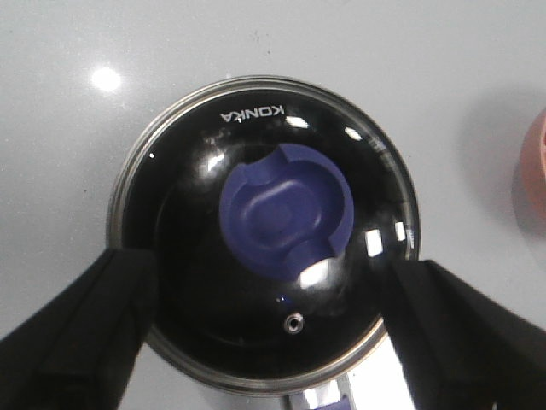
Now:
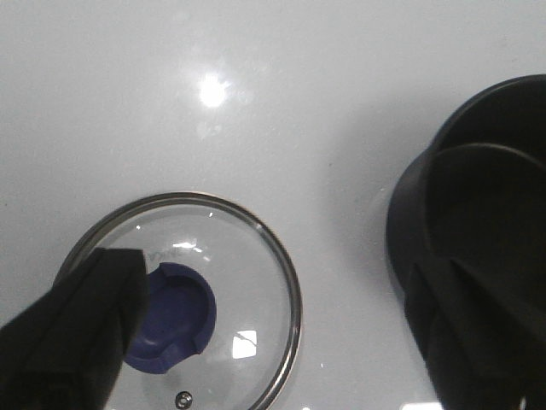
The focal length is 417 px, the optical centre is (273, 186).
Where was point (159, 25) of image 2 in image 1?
out of view
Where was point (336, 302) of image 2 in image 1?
hidden
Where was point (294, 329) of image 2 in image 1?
hidden
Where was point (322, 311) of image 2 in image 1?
hidden
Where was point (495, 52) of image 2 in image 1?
[252, 37]
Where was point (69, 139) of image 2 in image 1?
out of view
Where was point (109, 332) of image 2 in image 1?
on the gripper
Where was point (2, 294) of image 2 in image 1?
out of view
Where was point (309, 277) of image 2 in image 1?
hidden
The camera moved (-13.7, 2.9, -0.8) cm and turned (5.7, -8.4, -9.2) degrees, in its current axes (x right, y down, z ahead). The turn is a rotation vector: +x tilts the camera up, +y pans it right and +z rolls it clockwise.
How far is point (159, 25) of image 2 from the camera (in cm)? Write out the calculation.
Match in image 1: out of view, so can't triangulate
Depth ~ 36.2 cm
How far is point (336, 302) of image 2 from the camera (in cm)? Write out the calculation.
Match in image 1: hidden, so can't triangulate
Depth ~ 30.3 cm
